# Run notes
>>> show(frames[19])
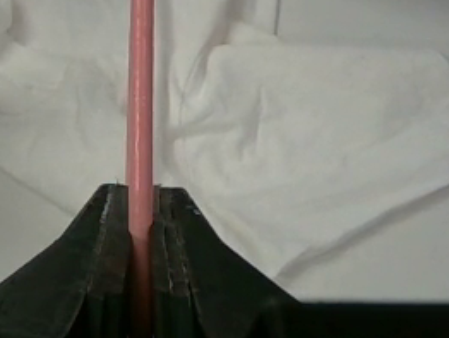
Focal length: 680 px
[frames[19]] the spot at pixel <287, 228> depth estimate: 44.4 cm.
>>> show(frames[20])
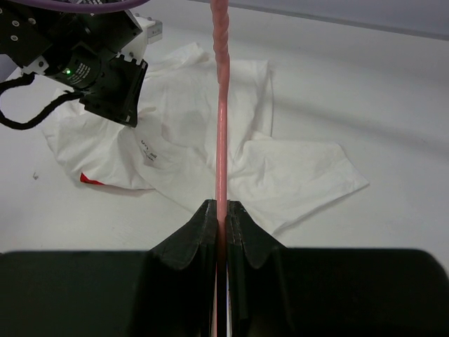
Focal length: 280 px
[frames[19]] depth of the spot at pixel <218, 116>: 46.8 cm.
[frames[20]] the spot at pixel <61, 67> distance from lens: 28.1 cm.
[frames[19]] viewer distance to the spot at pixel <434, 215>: 44.2 cm.
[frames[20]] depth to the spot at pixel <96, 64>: 30.6 cm.
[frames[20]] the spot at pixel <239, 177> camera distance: 46.4 cm.
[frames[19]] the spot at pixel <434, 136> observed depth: 45.8 cm.
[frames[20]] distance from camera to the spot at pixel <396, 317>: 2.8 cm.
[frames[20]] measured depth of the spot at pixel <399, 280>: 3.1 cm.
